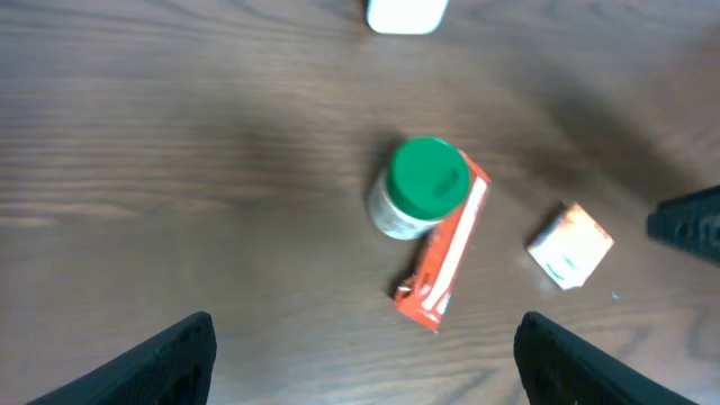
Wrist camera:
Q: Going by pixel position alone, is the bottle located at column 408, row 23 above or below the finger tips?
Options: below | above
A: above
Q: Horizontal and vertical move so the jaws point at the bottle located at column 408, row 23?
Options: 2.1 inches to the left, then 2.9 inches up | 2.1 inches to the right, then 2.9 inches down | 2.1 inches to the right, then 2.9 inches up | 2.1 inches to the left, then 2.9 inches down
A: 2.1 inches to the right, then 2.9 inches up
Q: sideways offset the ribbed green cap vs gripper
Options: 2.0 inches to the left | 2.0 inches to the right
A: 2.0 inches to the right
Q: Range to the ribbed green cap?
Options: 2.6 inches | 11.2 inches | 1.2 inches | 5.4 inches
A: 11.2 inches
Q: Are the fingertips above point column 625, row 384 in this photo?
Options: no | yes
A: yes
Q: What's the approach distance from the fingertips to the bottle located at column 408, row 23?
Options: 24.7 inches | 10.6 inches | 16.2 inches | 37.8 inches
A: 16.2 inches
